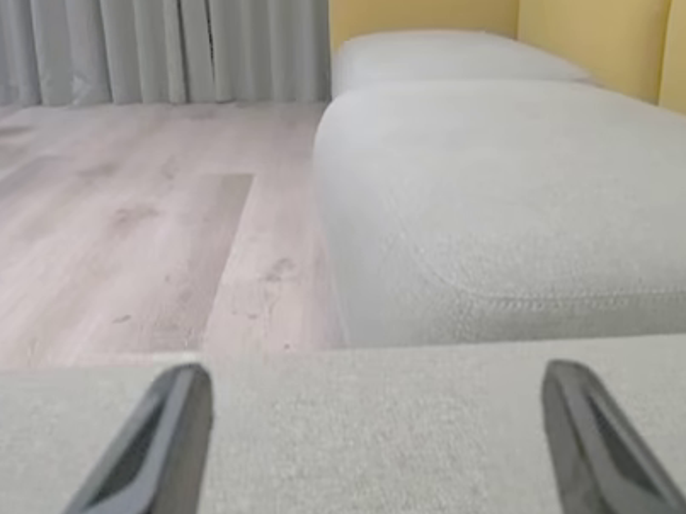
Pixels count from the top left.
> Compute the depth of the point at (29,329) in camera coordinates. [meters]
1.423 m
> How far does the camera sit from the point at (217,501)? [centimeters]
30.9 cm
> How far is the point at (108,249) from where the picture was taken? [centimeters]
180.7 cm
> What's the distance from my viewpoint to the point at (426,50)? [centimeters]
228.2 cm
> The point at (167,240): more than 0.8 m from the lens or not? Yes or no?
yes
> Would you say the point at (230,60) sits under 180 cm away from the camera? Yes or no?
no
